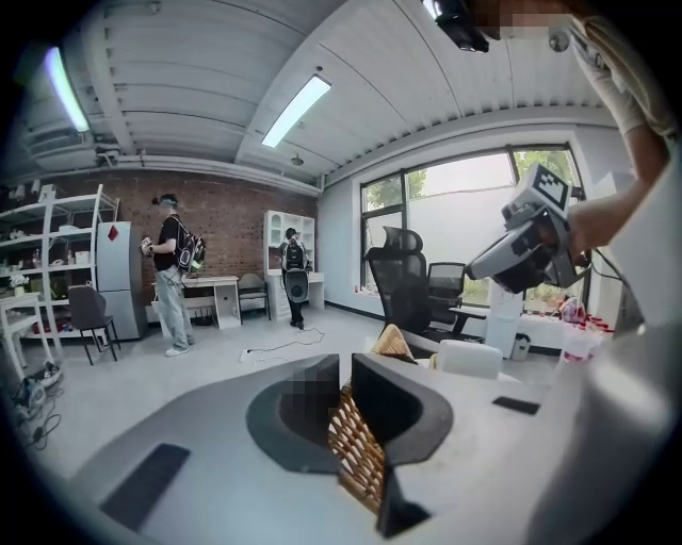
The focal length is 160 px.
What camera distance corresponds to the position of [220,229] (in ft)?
7.49

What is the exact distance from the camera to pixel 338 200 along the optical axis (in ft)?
10.14

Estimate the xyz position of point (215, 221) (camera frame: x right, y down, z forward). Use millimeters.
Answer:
(-2119, -859, 2220)

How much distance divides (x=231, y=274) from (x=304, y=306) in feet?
5.20

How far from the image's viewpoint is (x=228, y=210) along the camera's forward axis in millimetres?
2347

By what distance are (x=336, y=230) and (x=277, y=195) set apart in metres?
1.41

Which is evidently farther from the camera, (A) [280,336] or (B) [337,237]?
(B) [337,237]

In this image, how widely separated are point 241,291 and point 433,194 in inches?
136.72

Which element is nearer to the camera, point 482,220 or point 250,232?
point 482,220

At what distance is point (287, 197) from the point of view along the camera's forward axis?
3.08 m

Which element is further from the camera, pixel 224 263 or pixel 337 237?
pixel 337 237

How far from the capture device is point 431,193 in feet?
7.03

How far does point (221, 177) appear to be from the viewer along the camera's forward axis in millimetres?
2170

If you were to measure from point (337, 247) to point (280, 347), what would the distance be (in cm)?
211.7

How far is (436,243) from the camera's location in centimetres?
216.7

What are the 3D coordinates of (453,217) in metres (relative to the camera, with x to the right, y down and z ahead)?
(1.579, -0.790, 1.956)

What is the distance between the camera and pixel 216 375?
1.04 metres

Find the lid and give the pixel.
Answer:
(357, 452)
